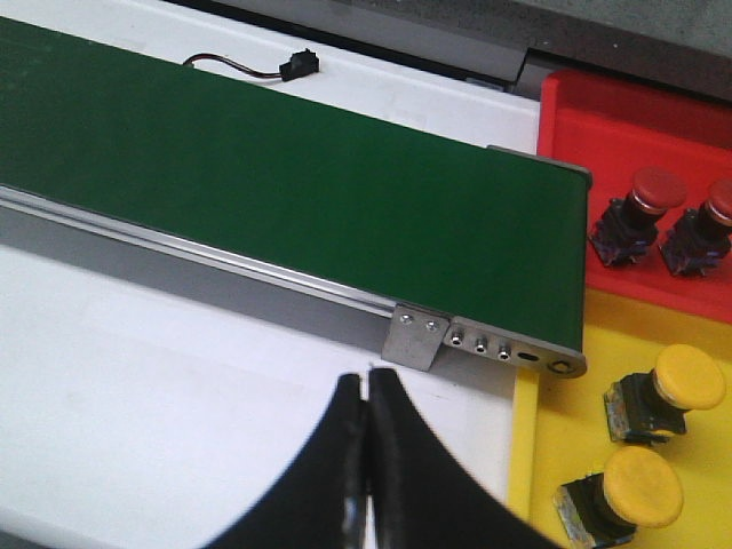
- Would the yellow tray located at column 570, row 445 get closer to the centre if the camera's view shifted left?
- no
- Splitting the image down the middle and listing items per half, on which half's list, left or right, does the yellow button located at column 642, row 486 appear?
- right
